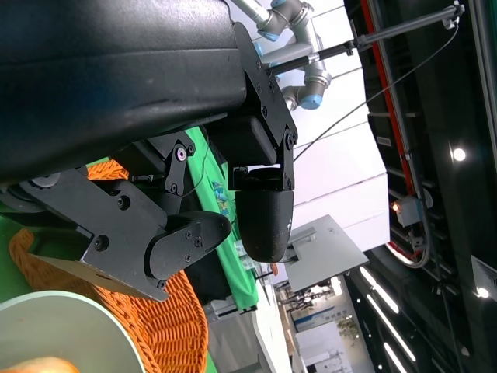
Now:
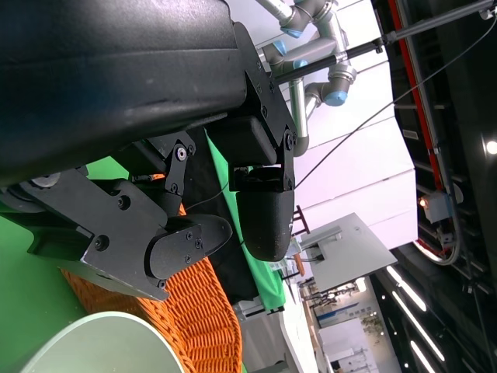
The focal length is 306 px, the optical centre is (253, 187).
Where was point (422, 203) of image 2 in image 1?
[394, 207]
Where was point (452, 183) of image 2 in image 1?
[422, 188]
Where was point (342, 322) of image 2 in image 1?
[319, 326]
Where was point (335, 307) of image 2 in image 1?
[311, 311]
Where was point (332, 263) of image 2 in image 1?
[307, 264]
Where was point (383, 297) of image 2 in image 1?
[358, 300]
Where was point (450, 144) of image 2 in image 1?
[421, 150]
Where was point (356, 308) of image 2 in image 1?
[332, 312]
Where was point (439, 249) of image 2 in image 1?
[410, 253]
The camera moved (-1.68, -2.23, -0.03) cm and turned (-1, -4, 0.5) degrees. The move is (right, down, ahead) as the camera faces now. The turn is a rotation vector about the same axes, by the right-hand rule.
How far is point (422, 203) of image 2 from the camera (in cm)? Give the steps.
In image 1: (394, 207)
Lens distortion: small
Without the rotation = (394, 207) rotated by (1, 4, -0.5) degrees = (421, 201)
Parallax in y = 201 - 203 = -2 px, too small to triangulate
Estimated depth ≈ 406.7 cm
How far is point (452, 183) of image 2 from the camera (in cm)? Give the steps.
In image 1: (422, 188)
Lens distortion: small
Without the rotation = (422, 188) rotated by (1, 4, -0.5) degrees = (451, 181)
Parallax in y = 181 - 183 = -2 px, too small to triangulate
Estimated depth ≈ 382.7 cm
